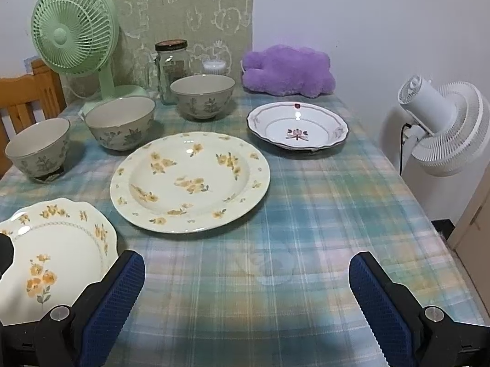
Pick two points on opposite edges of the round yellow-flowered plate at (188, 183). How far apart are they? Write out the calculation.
Physical size: about 20.3 cm
Edge pixels: (111, 197), (269, 167)
Size in pixels = sqrt((269 - 111)^2 + (197 - 167)^2) = 161 px
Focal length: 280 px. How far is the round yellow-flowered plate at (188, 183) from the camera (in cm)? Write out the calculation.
Depth = focal length * physical size / size in pixels = 280 * 20.3 / 161 = 35.3 cm
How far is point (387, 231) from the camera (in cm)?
31.8
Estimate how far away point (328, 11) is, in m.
0.619
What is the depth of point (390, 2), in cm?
59.1
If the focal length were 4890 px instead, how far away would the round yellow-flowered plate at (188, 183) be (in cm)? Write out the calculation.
Depth = focal length * physical size / size in pixels = 4890 * 20.3 / 161 = 616.6 cm
